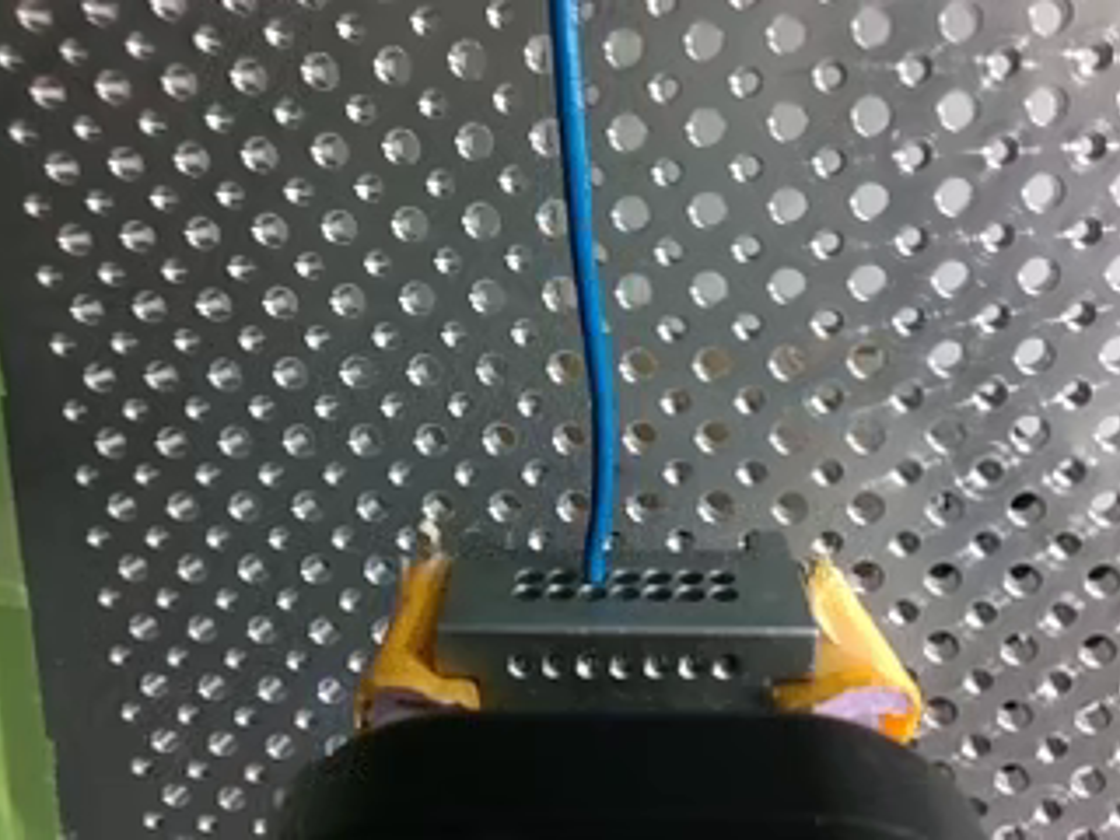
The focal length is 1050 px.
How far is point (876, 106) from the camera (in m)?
0.256
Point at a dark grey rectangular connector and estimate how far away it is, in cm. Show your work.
Location: (680, 638)
Endpoints: (438, 626), (813, 622)
Size in pixels = √((813 - 438)² + (626 - 622)²) = 375 px
Physical size ≈ 4.0 cm
Distance = focal length · physical size / size in pixels = 1050 · 4.0 / 375 = 11.2 cm
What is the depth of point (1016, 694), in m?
0.290
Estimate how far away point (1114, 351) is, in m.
0.265
